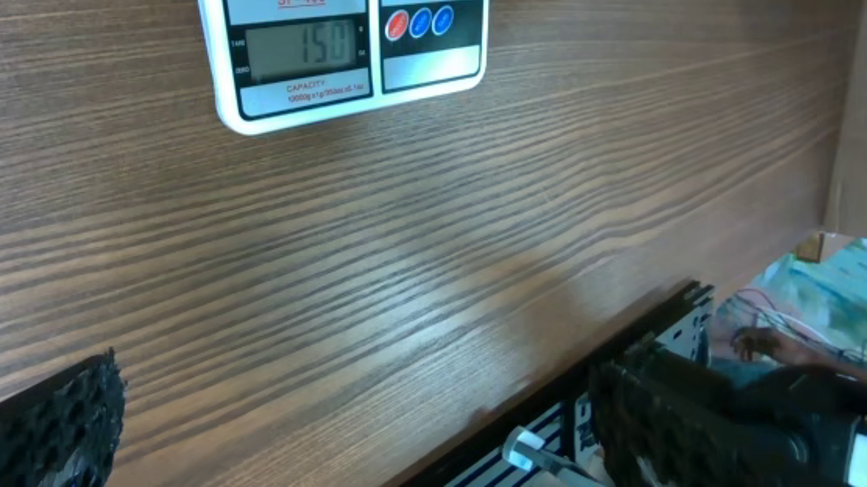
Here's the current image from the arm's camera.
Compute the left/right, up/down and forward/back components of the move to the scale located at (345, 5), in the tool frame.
Left 1.0 cm; up 5.4 cm; forward 16.5 cm.
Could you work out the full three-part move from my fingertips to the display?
Left 2.8 cm; up 3.8 cm; forward 15.1 cm.
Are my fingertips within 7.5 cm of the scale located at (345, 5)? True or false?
False.
